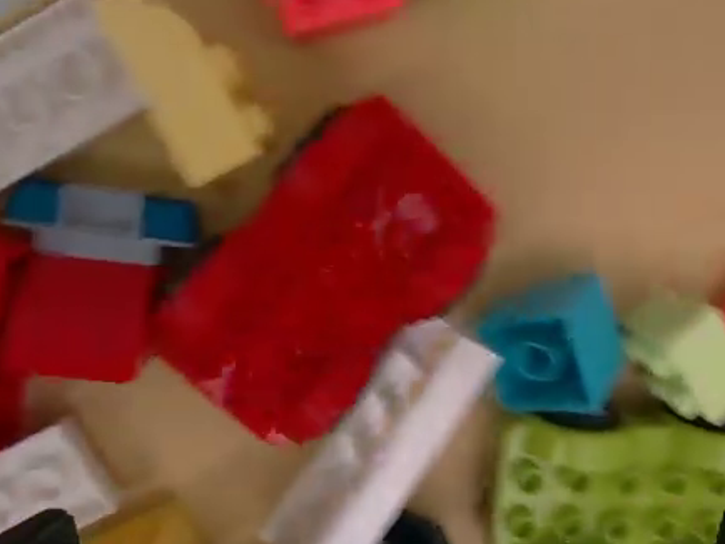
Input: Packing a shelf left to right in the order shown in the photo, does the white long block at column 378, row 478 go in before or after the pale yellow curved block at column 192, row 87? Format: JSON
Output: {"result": "after"}
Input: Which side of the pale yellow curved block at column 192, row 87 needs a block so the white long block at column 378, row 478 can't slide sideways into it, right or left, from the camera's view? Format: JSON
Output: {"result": "right"}
